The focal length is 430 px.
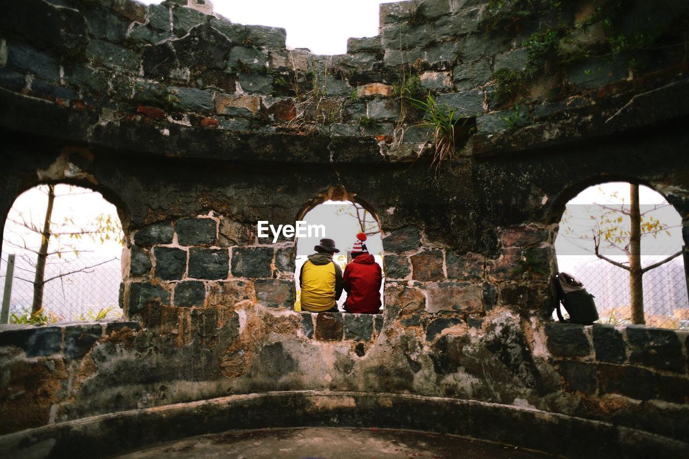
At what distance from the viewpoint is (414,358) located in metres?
4.05

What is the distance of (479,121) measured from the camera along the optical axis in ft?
13.6

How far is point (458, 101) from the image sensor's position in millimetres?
4301

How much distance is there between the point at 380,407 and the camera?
13.1ft

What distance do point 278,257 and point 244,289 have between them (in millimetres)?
442

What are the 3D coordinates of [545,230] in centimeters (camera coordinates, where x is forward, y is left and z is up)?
(377, -177, -1)

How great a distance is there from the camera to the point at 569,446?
11.0 feet

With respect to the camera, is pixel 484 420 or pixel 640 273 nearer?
pixel 484 420

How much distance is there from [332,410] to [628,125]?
3.45 m

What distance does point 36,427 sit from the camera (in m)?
3.22

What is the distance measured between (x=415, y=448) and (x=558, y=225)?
7.67ft

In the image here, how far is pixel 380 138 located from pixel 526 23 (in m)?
1.73

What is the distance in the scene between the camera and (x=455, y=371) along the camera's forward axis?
12.9 feet

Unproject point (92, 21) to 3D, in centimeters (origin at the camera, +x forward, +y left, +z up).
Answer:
(384, 226, 187)

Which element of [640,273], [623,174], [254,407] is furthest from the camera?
[640,273]

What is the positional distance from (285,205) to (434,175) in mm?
1508

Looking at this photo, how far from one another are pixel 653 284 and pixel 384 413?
15.4ft

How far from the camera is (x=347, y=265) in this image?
4.59m

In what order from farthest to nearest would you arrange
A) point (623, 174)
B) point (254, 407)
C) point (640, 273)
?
point (640, 273)
point (254, 407)
point (623, 174)

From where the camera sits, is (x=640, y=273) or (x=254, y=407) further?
(x=640, y=273)

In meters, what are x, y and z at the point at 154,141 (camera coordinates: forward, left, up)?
(3.72, 1.65, 0.77)

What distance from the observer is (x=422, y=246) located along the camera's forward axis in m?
4.20
